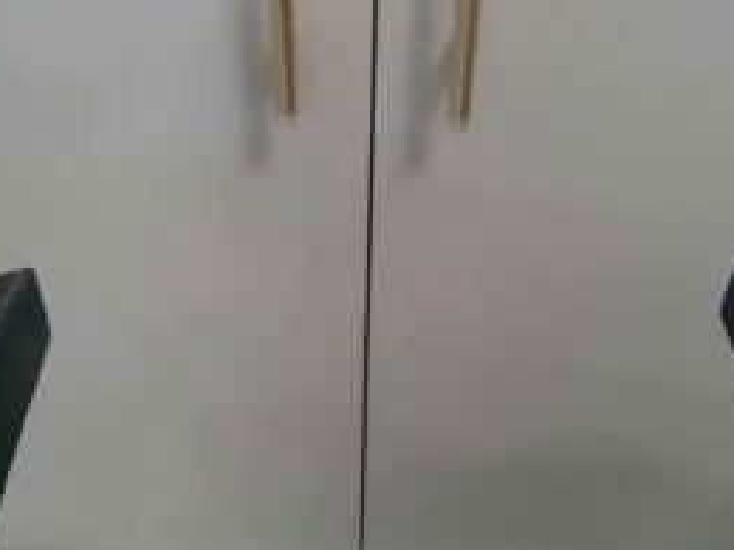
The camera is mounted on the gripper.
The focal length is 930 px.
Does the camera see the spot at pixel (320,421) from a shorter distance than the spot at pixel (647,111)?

no

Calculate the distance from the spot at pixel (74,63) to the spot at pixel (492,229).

approximately 0.219 m

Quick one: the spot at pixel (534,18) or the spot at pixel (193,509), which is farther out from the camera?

the spot at pixel (193,509)

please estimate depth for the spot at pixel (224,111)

approximately 0.440 m

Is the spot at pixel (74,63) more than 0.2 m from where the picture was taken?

yes

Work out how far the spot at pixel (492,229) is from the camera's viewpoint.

approximately 0.482 m

